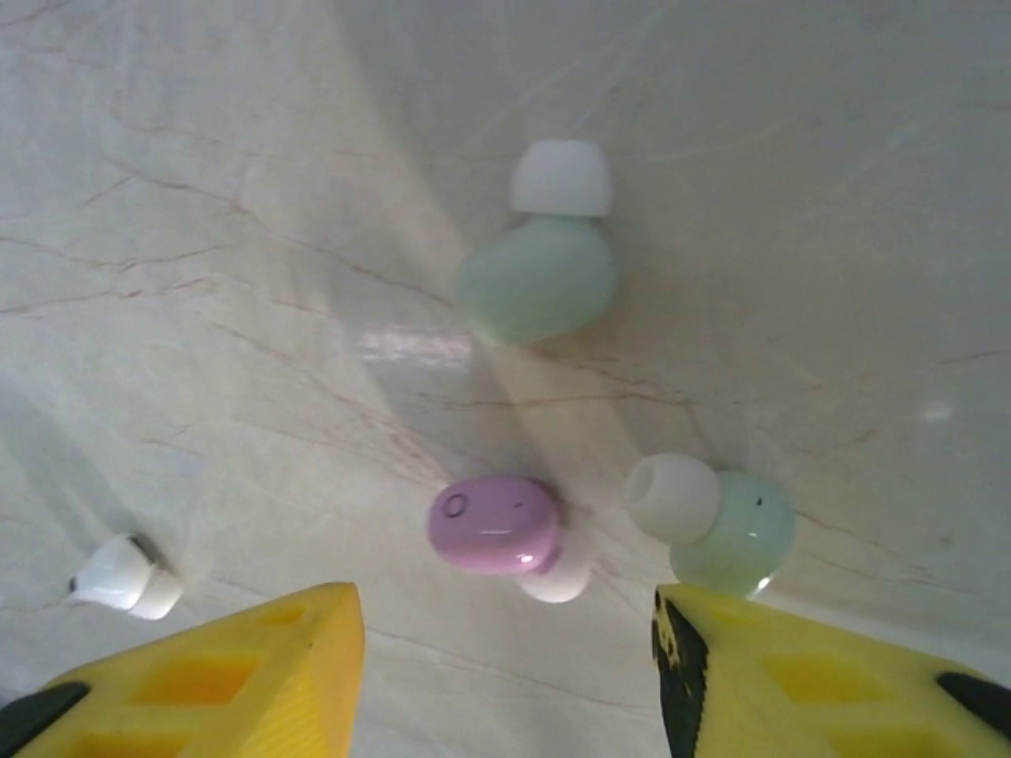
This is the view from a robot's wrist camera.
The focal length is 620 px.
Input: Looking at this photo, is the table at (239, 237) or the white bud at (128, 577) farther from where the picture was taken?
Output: The white bud.
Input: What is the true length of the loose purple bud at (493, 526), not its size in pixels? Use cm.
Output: 2.8 centimetres.
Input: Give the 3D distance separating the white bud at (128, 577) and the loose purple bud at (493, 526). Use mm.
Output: 101 millimetres.
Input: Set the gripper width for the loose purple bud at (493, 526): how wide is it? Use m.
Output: 0.016 metres.
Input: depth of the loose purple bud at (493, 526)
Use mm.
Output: 98 millimetres.
